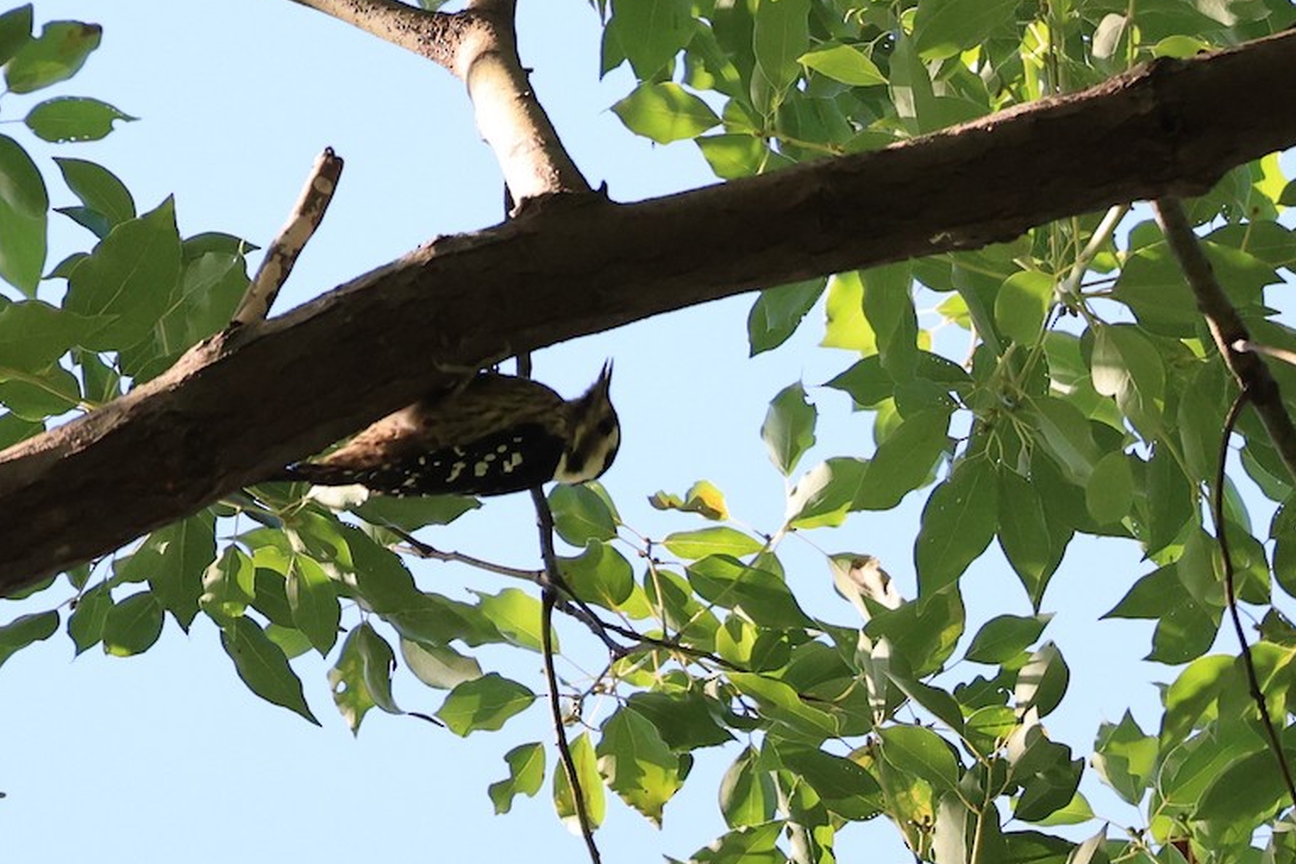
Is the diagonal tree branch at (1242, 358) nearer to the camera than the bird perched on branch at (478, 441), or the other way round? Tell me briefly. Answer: It looks like the diagonal tree branch is nearer.
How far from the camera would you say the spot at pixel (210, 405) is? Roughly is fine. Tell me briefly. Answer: It's roughly 1.4 m from the lens.
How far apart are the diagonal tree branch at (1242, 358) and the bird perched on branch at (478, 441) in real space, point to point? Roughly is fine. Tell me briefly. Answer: approx 0.5 m
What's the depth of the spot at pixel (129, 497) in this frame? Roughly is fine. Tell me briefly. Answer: Approximately 1.4 m.
